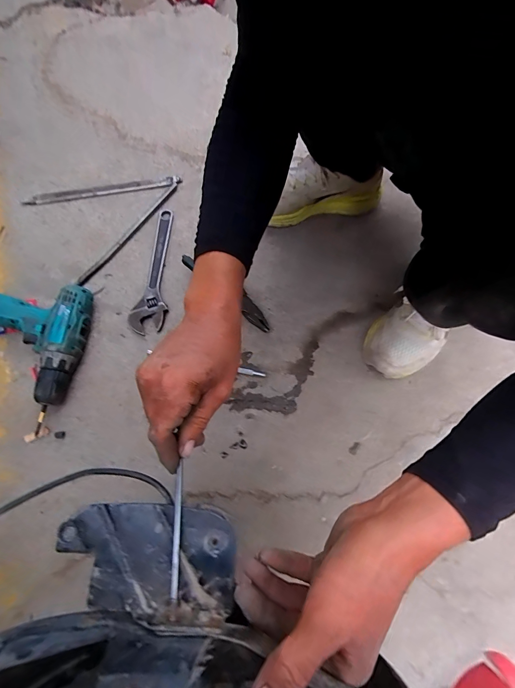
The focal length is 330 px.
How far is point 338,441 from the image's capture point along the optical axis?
20.40 inches

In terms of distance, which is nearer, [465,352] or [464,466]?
[464,466]

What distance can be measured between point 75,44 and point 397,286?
90.5 centimetres

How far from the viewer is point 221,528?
0.26 m

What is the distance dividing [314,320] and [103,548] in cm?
43.9

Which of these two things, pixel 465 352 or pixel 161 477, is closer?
pixel 161 477

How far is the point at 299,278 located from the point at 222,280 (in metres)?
0.33

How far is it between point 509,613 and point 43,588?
63.1cm

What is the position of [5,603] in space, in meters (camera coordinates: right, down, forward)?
(-0.328, 0.336, 0.427)

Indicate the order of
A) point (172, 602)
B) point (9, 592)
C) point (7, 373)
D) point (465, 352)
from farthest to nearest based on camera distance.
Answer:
point (465, 352)
point (7, 373)
point (9, 592)
point (172, 602)

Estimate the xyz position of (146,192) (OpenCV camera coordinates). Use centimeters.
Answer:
(-21.2, -28.8, 62.7)

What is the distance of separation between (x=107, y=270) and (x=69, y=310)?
4.41 inches

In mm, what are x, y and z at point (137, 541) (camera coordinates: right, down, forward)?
(-94, 155, 258)

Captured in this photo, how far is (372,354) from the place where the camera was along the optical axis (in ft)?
1.75

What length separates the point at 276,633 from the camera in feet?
0.77

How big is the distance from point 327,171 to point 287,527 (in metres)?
0.56

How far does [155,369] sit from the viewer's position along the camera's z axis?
25.3cm

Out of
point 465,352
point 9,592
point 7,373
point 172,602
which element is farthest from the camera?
point 465,352

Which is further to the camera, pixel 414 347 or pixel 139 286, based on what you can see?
pixel 139 286

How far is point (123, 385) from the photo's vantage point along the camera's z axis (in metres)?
0.52

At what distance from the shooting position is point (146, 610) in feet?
0.79

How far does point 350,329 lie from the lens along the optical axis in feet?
1.89

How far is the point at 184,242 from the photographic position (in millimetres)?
606
